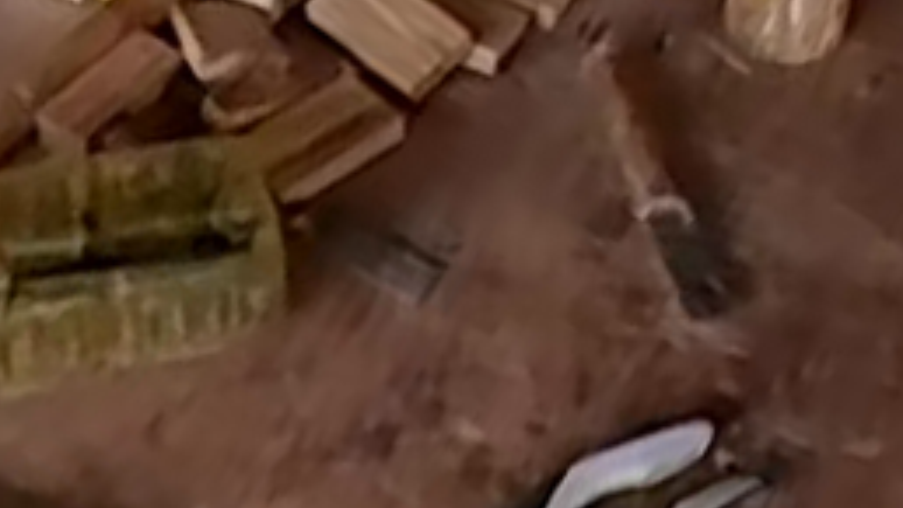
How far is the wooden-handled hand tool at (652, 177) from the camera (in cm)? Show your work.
Edges: (586, 42), (730, 313)
Physical span parallel to the image plane: about 15.8 cm
Span in pixels = sqrt((730 - 586)^2 + (313 - 42)^2) = 307 px
Focal length: about 2010 px
Distance from the camera = focal length * physical span / span in pixels = 2010 * 15.8 / 307 = 103.4 cm
